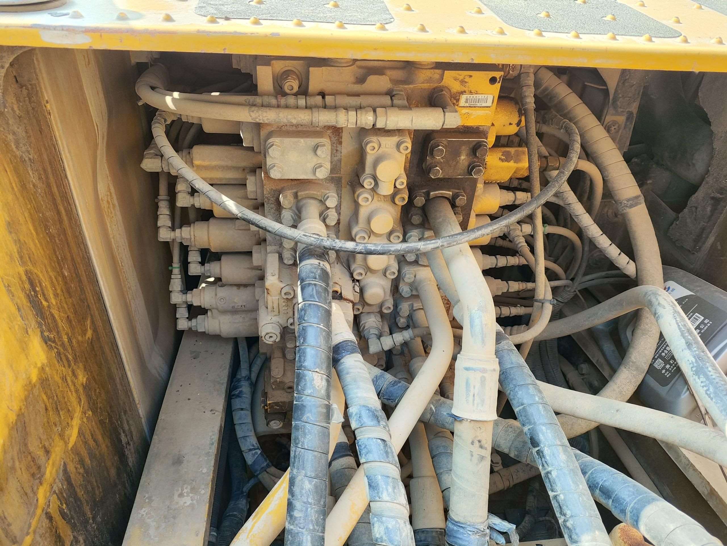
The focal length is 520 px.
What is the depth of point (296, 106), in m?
0.58
